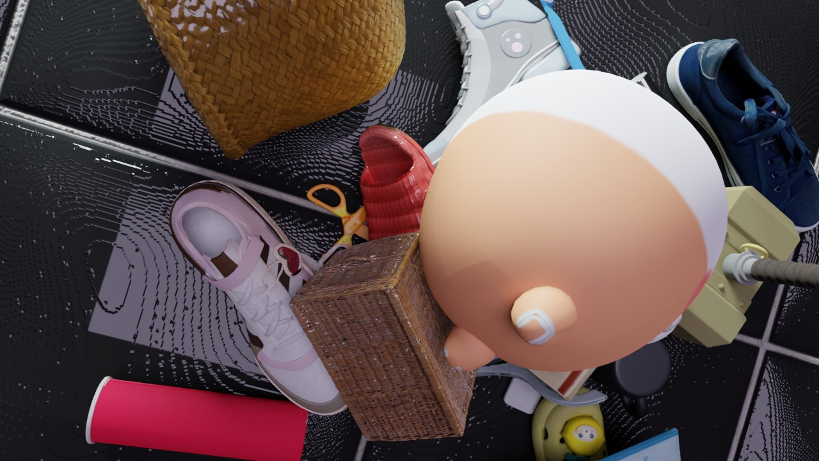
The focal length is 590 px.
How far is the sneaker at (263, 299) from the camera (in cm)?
60.2
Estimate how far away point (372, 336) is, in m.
0.549
